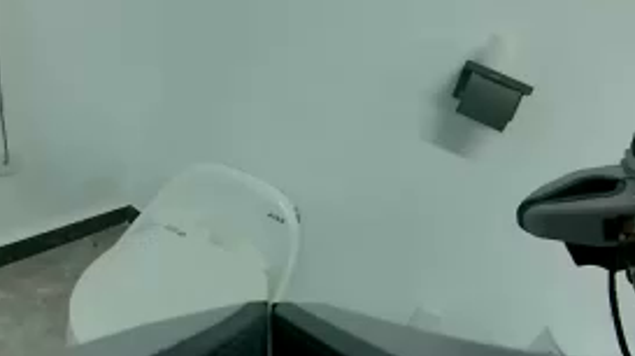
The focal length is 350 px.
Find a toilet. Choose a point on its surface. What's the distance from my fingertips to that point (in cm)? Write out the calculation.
Where the fingertips would meet: pixel (296, 297), depth ≈ 11.0 cm
Toilet: pixel (191, 240), depth ≈ 87.6 cm
Ahead = object depth - fingertip depth = 87.6 - 11.0 = 76.6 cm
Right of the fingertips ≈ -21.6 cm
Down from the fingertips ≈ 21.9 cm
Distance = √(ahead² + right² + down²) = √(76.6² + (-21.6)² + 21.9²) = 82.5 cm
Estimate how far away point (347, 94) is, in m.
1.06
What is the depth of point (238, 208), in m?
0.93
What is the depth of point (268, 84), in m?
1.17
